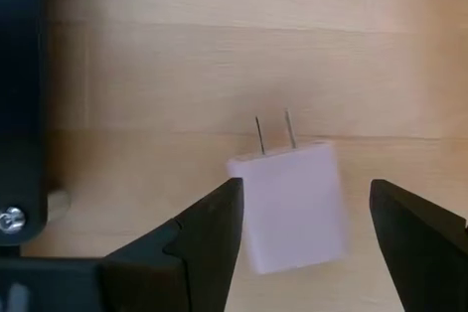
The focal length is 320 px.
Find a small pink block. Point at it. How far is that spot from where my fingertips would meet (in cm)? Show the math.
Where the fingertips would meet: at (298, 192), depth ≈ 11.0 cm
Small pink block: at (295, 235), depth ≈ 12.4 cm
Forward = object depth − fingertip depth = 12.4 − 11.0 = 1.4 cm
Right of the fingertips ≈ 0.0 cm
Down from the fingertips ≈ 1.9 cm
Total distance = √(forward² + right² + down²) = √(1.4² + 0.0² + 1.9²) = 2.4 cm
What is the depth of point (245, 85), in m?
0.144
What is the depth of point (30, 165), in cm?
11.6
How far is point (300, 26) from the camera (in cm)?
14.3
